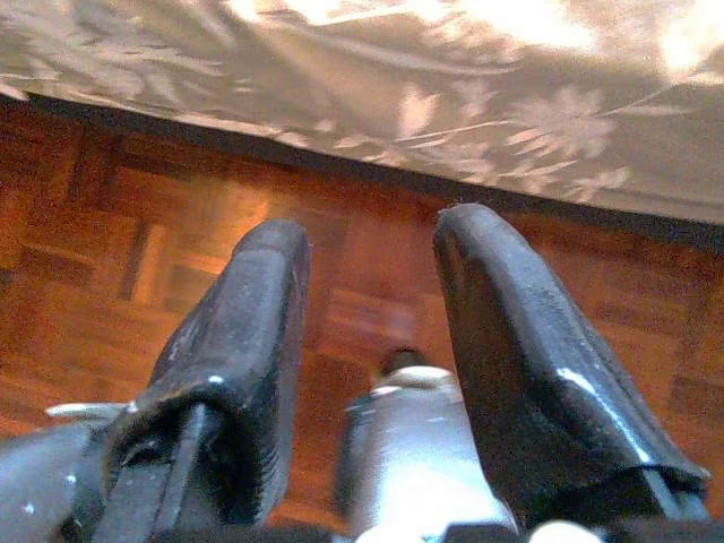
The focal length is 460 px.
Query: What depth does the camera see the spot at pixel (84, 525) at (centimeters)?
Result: Approximately 26 cm.
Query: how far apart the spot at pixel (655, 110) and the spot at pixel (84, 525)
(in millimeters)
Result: Estimated: 500 mm.
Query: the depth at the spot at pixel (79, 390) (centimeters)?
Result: Its depth is about 74 cm.
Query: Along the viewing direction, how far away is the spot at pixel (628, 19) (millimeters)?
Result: I'd estimate 309 mm.
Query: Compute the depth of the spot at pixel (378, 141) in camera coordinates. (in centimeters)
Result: It's roughly 50 cm from the lens.
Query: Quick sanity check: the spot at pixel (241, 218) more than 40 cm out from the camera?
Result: Yes.
